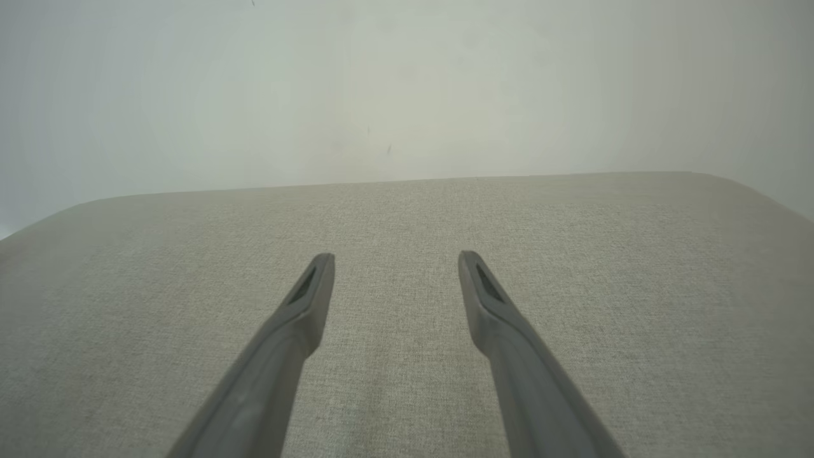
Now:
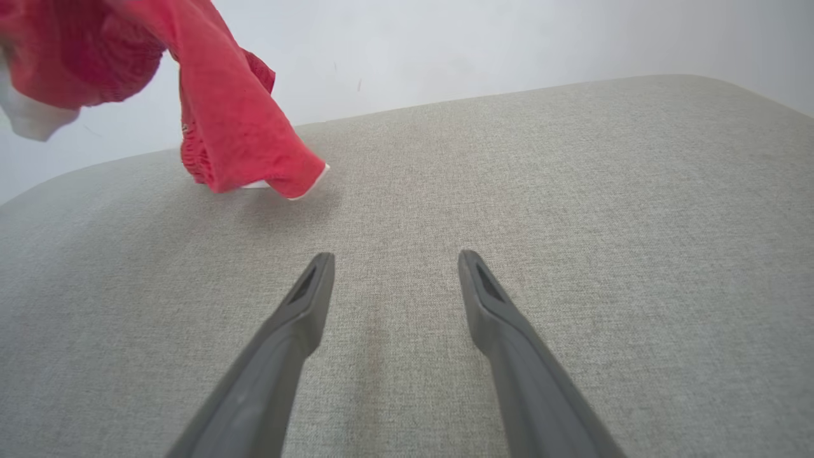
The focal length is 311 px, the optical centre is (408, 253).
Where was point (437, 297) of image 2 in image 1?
[473, 416]
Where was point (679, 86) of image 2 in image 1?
[702, 189]
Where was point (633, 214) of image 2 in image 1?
[668, 340]
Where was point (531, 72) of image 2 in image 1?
[554, 153]
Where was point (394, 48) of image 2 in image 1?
[427, 120]
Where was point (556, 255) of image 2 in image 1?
[594, 380]
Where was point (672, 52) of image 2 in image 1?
[691, 147]
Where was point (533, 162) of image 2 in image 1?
[566, 266]
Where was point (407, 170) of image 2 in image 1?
[441, 259]
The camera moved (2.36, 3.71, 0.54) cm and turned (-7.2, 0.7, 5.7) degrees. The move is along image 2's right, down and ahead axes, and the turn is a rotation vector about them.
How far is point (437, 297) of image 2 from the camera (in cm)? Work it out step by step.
In image 1: (473, 416)
Lens distortion: small
Without the rotation = (473, 416) rotated by (7.2, -0.7, -5.7) degrees = (479, 362)
Shift in y = 362 - 297 = 65 px
Pixels from centre = 362 - 253 = 109 px
Depth = (focal length * move down - pixels from centre * move ahead) / shift = (311 * 3.71 - 109 * 0.54) / 65 = (1153.81 - 58.86) / 65 = 1094.95 / 65 = 16.8 cm
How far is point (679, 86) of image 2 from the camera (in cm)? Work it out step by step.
In image 1: (702, 189)
Lens distortion: too large to triangulate
Estimated depth ≈ 33.2 cm
